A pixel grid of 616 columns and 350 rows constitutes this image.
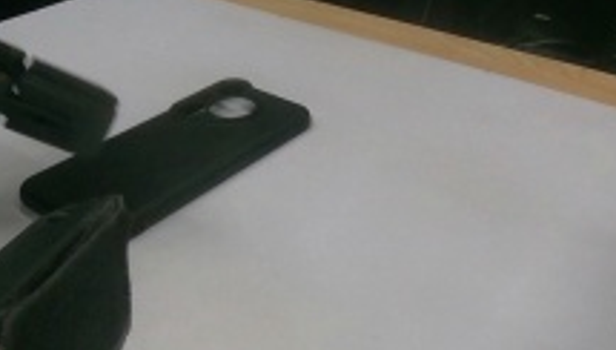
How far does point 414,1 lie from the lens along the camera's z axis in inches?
62.83

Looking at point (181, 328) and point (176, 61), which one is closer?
point (181, 328)

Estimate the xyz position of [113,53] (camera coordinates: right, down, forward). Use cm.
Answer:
(-15.5, -9.7, 50.2)

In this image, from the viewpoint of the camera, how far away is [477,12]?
185.0cm

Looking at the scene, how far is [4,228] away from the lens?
1.044ft

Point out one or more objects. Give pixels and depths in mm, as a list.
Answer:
- case [170, 156]: 354 mm

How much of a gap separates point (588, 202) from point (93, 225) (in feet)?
0.976

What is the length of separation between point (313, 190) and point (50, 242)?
26.2 centimetres

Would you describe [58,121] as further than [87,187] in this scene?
No

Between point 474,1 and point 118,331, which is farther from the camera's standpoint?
point 474,1

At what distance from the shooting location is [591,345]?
245 millimetres

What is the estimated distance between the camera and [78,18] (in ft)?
1.867

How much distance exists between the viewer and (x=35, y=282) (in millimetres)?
70

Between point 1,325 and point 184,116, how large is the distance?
336 millimetres

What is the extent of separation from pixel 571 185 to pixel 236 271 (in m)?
0.188

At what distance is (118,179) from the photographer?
0.335 m

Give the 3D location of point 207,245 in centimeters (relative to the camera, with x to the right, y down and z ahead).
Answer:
(-4.8, 3.4, 30.2)

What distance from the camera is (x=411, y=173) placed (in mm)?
350
